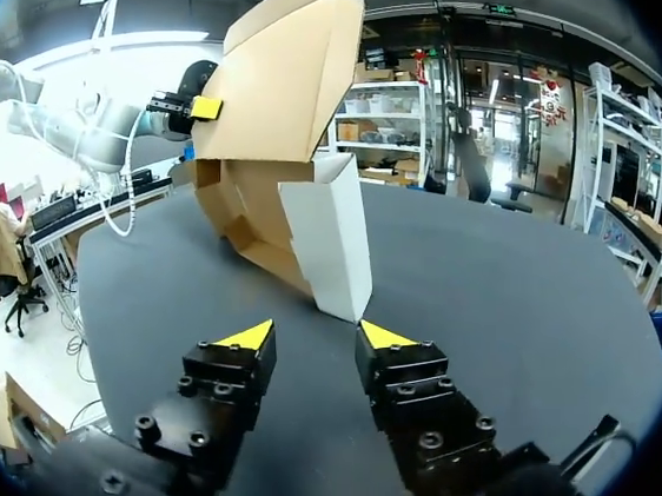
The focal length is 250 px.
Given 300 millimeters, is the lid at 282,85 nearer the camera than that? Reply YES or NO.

YES

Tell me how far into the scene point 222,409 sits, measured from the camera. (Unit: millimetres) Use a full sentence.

The depth of point 222,409 is 57 millimeters.

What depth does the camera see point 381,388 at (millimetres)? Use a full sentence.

The image puts point 381,388 at a depth of 77 millimeters.

